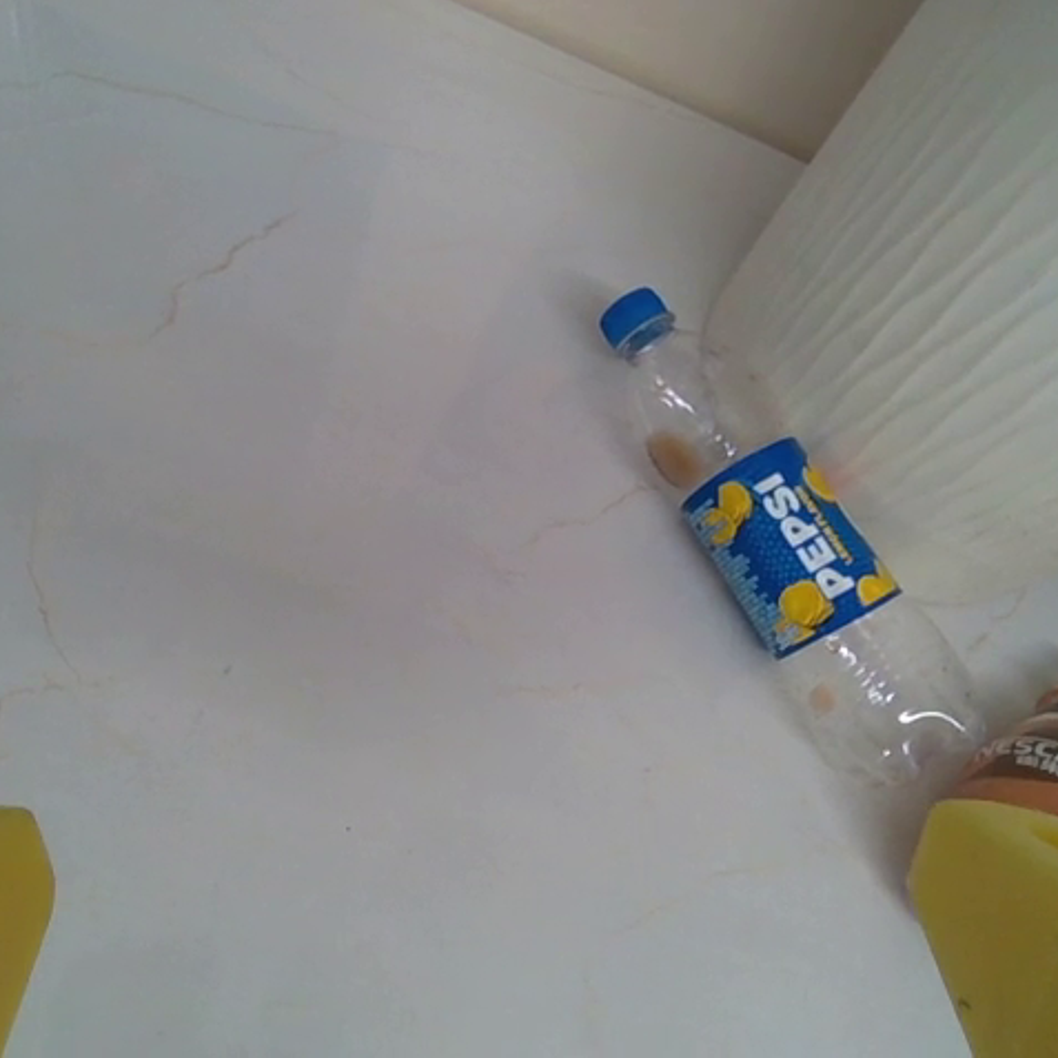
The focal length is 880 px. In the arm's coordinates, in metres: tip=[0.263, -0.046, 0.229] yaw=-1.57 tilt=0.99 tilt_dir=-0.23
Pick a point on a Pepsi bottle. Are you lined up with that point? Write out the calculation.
Pepsi bottle: at (781, 551)
Spot straight below the gripper: (260, 951)
Error right in the image: about 0.182 m
Error up in the image: about 0.140 m
Image right, in the arm's axes = (cos(yaw), sin(yaw)) = (cos(-1.57), sin(-1.57)) = (0.001, -1.000)
Image up, in the arm's axes = (-sin(yaw), cos(yaw)) = (1.000, 0.001)
Move = error right * image right + error up * image up = 0.182 * (0.001, -1.000) + 0.140 * (1.000, 0.001) = (0.140, -0.182) m
Target = tip + move = (0.263, -0.046) + (0.140, -0.182) = (0.403, -0.228) m
Distance to move = sqrt(0.140^2 + (-0.182)^2) = 0.230 m
Lined up (within 0.02 m)? 0.230 >= 0.02, so no
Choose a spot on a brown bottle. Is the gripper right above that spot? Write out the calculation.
Brown bottle: at (1054, 759)
Spot straight below the gripper: (260, 951)
Error right in the image: about 0.291 m
Error up in the image: about 0.065 m
Image right, in the arm's axes = (cos(yaw), sin(yaw)) = (cos(-1.57), sin(-1.57)) = (0.001, -1.000)
Image up, in the arm's axes = (-sin(yaw), cos(yaw)) = (1.000, 0.001)
Move = error right * image right + error up * image up = 0.291 * (0.001, -1.000) + 0.065 * (1.000, 0.001) = (0.065, -0.291) m
Target = tip + move = (0.263, -0.046) + (0.065, -0.291) = (0.328, -0.337) m
Distance to move = sqrt(0.065^2 + (-0.291)^2) = 0.298 m
Lined up (within 0.02 m)? 0.298 >= 0.02, so no
